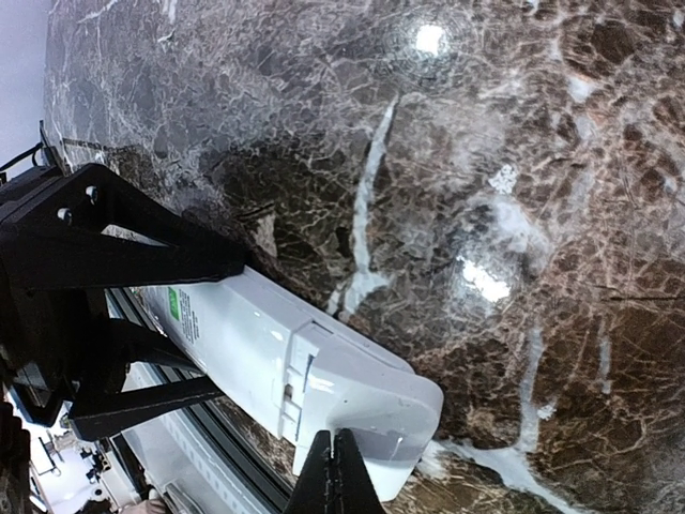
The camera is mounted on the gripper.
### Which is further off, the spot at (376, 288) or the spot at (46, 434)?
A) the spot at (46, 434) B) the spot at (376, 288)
A

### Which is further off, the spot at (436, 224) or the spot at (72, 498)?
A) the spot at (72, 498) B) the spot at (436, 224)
A

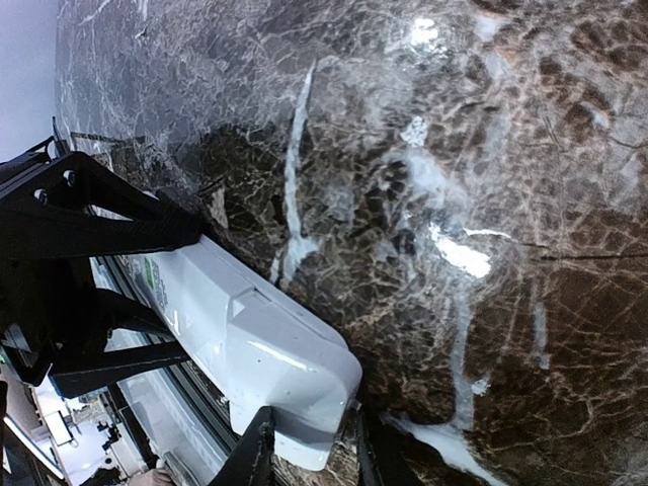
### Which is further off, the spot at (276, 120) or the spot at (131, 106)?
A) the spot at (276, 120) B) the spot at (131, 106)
B

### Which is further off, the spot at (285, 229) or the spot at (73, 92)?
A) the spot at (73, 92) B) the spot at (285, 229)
A

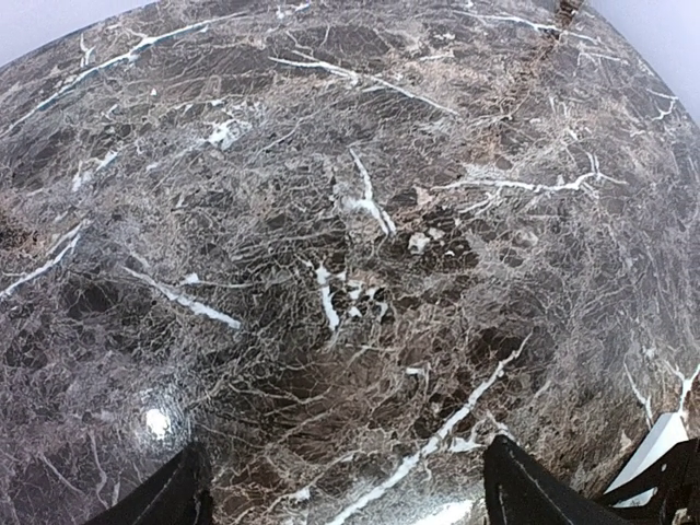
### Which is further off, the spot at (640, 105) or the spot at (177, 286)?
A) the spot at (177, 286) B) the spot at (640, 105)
B

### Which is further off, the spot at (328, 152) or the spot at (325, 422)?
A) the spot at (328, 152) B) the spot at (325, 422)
A

